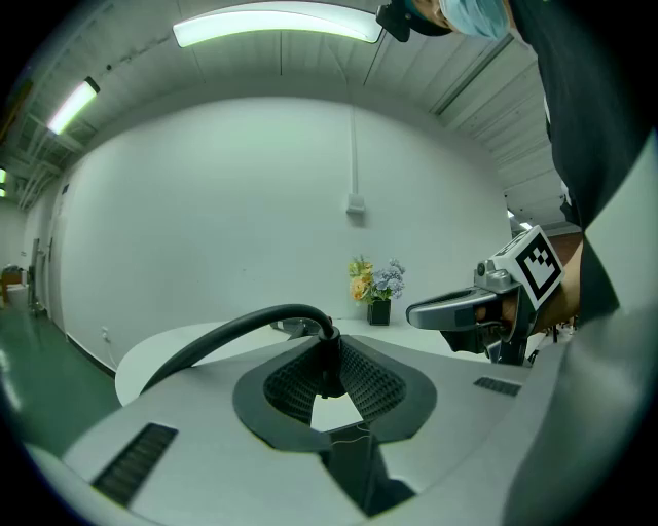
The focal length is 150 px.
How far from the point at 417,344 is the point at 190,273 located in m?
1.093

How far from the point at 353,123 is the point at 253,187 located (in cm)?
83.1

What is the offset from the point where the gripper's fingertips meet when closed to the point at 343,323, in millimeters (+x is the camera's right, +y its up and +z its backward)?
(58, -241, -612)

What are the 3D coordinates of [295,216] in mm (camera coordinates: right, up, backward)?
(-180, 240, -772)

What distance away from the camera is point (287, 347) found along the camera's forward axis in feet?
0.288

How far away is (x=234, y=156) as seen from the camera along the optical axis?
2.404ft

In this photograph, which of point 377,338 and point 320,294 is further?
point 320,294

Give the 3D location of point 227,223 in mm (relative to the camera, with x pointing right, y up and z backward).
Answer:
(-534, 205, -710)

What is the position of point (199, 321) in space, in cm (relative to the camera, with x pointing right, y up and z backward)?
(-69.2, -31.1, -65.2)

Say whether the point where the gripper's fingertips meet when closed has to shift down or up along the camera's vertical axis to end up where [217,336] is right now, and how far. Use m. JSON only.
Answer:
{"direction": "up", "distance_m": 0.018}

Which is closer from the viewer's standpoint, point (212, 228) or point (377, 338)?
point (377, 338)

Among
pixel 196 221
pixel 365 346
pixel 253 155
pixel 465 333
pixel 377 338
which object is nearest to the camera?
pixel 365 346

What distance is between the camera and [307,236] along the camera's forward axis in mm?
776

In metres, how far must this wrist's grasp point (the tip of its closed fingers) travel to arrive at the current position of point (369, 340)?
0.022

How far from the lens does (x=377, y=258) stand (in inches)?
32.96

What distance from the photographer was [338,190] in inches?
32.34

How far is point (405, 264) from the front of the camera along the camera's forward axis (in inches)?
34.20

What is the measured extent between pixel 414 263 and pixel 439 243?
0.889ft

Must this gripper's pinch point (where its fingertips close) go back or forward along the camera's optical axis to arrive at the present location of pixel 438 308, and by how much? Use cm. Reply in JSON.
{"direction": "forward", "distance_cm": 3.7}

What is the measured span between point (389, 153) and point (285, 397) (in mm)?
1259

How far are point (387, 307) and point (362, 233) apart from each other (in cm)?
40.7

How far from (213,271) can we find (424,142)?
1.778 m

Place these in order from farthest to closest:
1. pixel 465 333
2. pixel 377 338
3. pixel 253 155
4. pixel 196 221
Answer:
pixel 253 155 → pixel 196 221 → pixel 377 338 → pixel 465 333

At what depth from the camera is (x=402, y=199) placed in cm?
89.5

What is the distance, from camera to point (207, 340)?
5.8 centimetres

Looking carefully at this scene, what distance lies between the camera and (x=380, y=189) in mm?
871
